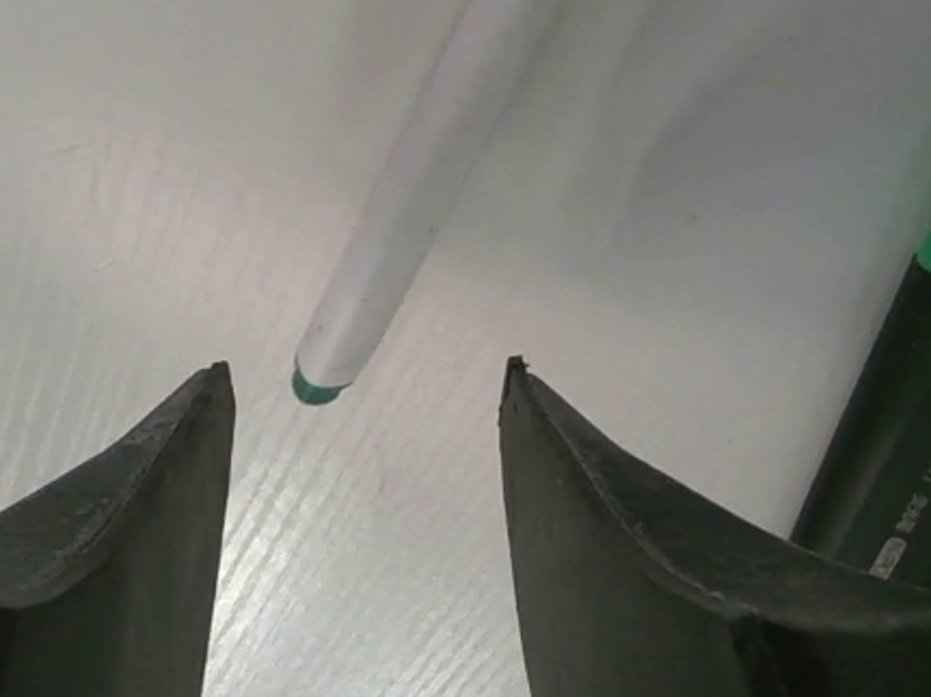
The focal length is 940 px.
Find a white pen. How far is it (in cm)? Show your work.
Position in the image: (513, 7)
Edge pixels: (418, 98), (488, 136)
Size in pixels = √((488 - 418)² + (136 - 98)²) = 80 px
Actual size ≈ 1.4 cm
Distance from the camera = focal length × actual size / size in pixels = 940 × 1.4 / 80 = 16.4 cm
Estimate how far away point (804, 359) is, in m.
0.159
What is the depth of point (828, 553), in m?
0.160
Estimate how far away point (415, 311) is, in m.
0.178
